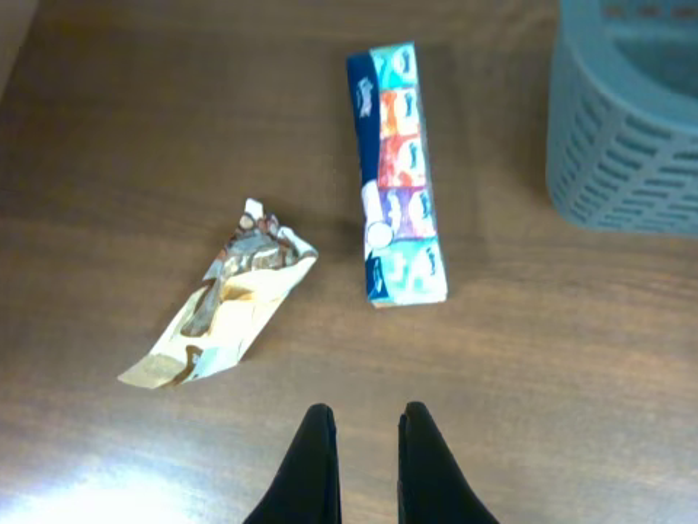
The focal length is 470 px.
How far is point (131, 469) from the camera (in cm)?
47.0
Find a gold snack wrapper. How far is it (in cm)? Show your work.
Pixel: (263, 262)
Endpoints: (168, 386), (284, 228)
Apparent size = √((284 − 168)² + (386 − 228)²) = 196 px
Physical size ≈ 18.3 cm
Distance from the camera = focal length × physical size ÷ apparent size = 470 × 18.3 ÷ 196 = 43.9 cm
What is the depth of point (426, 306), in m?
0.479
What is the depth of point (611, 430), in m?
0.434
